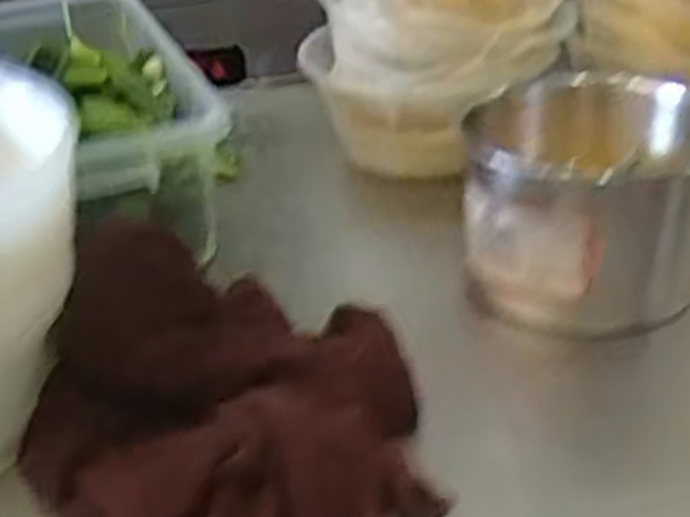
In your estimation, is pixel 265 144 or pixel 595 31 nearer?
pixel 595 31

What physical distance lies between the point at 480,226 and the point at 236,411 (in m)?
0.18

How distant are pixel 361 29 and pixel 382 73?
0.03 m

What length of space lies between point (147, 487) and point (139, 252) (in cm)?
13.9

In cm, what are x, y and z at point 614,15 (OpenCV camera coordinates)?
(17.0, -15.5, 69.8)

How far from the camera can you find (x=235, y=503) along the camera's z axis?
0.40m

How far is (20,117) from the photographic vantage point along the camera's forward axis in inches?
18.69

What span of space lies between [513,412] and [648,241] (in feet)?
0.35

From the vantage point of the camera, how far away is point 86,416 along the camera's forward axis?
446mm

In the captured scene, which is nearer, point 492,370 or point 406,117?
point 492,370

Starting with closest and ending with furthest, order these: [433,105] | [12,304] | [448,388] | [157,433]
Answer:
[12,304] → [157,433] → [448,388] → [433,105]

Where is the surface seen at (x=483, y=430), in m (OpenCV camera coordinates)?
(0.070, 0.088, 0.543)

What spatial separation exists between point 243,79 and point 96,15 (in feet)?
2.34

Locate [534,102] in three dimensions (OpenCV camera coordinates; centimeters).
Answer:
(10.8, -9.0, 62.7)

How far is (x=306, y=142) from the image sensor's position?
2.663 feet

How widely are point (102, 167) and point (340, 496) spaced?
229mm

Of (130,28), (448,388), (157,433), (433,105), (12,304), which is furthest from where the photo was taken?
(130,28)

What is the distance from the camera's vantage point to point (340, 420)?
43.0 cm

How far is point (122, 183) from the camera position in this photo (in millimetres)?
549

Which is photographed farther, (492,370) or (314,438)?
(492,370)

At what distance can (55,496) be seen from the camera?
0.43m

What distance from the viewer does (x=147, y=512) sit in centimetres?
40.3

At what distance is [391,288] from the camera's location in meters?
0.61
